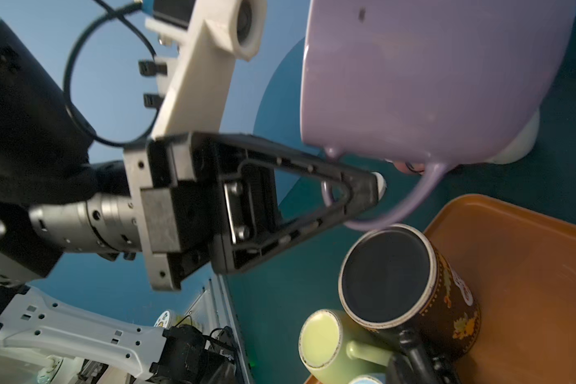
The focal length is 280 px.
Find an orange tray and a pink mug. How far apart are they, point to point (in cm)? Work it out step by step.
Orange tray: pixel (573, 367), depth ≈ 22.9 cm
Pink mug: pixel (429, 73), depth ≈ 10.5 cm
Offset in the image plane ≈ 24.5 cm
Depth offset = 22.9 − 10.5 = 12.4 cm
Total distance = √(offset in the image plane² + depth offset²) = √(24.5² + 12.4²) = 27.5 cm
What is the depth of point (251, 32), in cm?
15.3
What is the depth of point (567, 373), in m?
0.23
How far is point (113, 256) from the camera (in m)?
0.18
